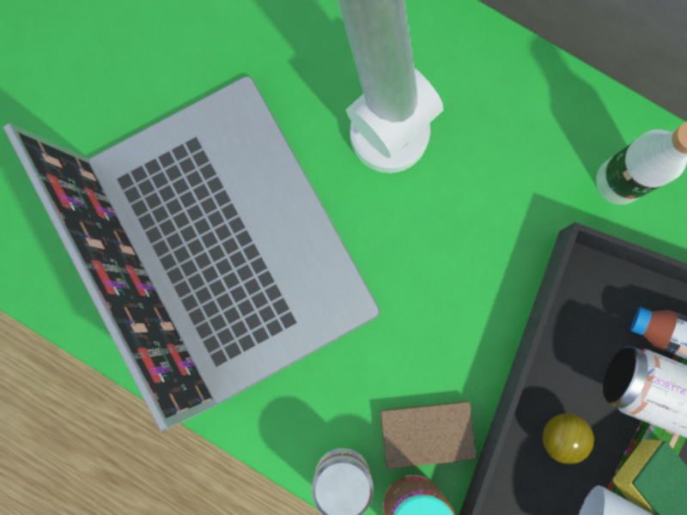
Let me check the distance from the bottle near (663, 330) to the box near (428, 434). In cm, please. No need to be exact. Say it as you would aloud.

thirty centimetres

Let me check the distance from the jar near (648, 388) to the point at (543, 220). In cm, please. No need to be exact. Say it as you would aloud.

twenty-five centimetres

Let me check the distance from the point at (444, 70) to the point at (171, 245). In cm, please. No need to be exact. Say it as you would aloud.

forty-one centimetres

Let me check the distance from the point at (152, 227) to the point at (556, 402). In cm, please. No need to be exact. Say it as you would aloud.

fifty-four centimetres

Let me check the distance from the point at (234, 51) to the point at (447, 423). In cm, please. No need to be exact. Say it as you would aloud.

fifty-three centimetres

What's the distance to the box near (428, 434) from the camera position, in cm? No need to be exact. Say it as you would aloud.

one hundred five centimetres

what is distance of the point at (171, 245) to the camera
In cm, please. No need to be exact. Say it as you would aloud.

one hundred eight centimetres

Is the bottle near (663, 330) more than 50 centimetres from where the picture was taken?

yep

